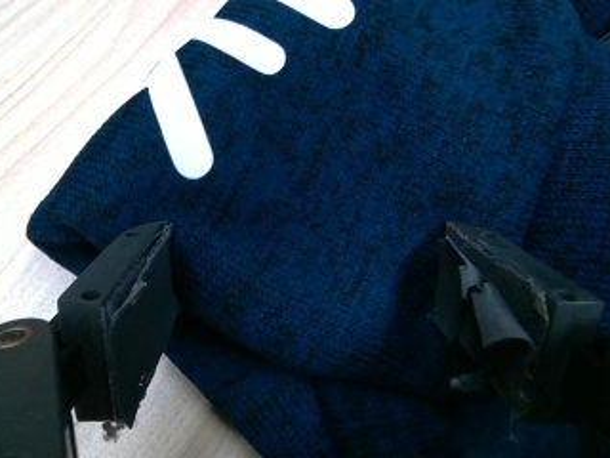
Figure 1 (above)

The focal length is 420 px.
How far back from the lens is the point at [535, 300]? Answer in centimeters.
About 6.9 centimeters
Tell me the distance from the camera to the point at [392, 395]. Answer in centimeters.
About 9.5 centimeters
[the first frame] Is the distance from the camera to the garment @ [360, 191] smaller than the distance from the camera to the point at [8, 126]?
Yes
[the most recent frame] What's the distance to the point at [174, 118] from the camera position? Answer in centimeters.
About 11.2 centimeters
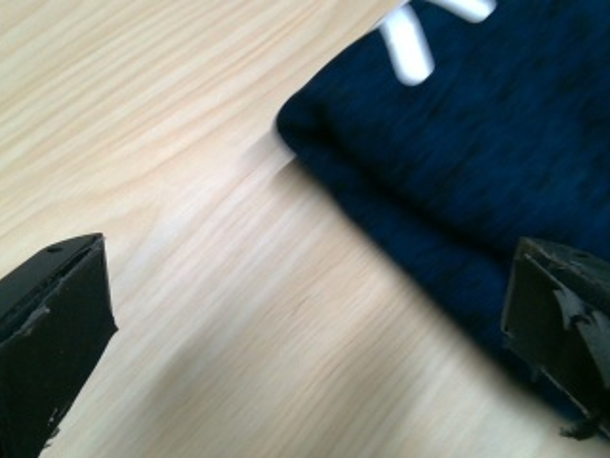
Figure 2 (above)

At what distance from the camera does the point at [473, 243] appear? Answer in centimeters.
About 13.7 centimeters
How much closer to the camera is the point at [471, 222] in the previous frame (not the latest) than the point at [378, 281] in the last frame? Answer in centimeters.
2.7 centimeters
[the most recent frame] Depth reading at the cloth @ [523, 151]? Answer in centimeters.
About 14.6 centimeters
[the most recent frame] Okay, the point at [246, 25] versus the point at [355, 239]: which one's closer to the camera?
The point at [355, 239]
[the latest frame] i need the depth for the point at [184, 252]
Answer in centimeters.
About 13.4 centimeters
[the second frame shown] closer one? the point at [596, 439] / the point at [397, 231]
The point at [596, 439]
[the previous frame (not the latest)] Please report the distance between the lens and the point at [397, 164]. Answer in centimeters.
About 11.7 centimeters
